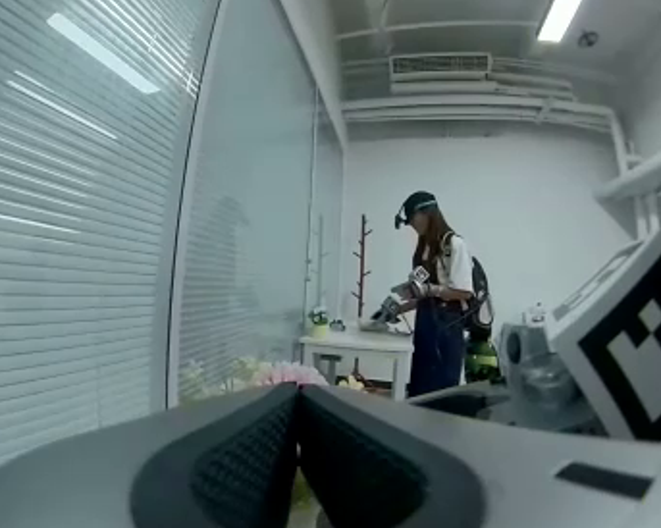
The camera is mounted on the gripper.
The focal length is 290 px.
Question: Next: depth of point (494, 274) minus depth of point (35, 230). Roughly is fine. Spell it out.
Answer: two hundred forty-nine centimetres

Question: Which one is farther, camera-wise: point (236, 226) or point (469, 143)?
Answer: point (469, 143)

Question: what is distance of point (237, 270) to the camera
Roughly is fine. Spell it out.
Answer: ninety-four centimetres

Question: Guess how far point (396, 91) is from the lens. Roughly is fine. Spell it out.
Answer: two hundred fifty-five centimetres

